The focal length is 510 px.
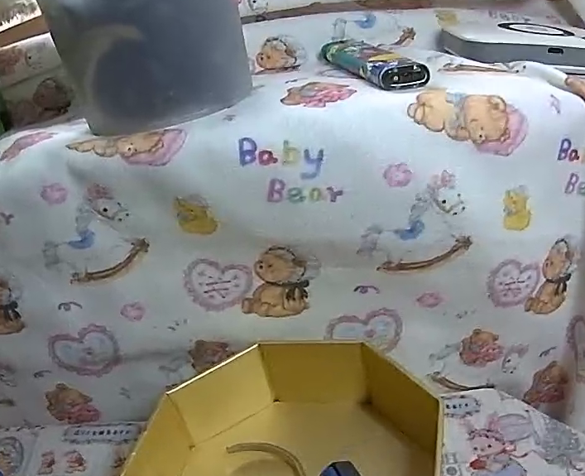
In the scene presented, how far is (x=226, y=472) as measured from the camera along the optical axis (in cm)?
20.9

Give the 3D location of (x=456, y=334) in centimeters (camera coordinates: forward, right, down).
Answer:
(23.1, 7.9, 4.2)

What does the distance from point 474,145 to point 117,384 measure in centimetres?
19.7

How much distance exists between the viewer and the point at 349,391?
0.763ft

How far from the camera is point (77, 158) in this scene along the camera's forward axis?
182 millimetres

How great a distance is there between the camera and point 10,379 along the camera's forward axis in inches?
8.97

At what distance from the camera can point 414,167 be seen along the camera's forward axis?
185mm

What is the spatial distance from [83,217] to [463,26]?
217 mm

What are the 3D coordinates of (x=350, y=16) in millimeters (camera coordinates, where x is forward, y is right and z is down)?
(265, 38, -123)

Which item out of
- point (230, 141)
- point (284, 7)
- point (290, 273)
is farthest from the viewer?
point (284, 7)

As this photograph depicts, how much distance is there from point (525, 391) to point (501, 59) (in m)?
0.167

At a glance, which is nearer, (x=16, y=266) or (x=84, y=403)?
(x=16, y=266)

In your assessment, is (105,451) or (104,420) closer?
(105,451)

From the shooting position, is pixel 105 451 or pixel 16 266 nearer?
pixel 16 266

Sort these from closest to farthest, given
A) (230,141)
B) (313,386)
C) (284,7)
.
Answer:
(230,141) → (313,386) → (284,7)

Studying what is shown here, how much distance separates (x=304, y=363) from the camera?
229mm

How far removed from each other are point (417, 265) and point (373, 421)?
0.075 m

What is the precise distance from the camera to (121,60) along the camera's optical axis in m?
0.182

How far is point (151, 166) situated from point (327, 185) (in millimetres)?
64

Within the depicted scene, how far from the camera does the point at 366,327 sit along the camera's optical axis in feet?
0.749

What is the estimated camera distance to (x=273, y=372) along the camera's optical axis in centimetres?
23.5

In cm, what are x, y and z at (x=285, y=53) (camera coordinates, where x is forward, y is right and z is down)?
(26.6, 0.1, -10.1)

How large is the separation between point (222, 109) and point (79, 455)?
7.09 inches
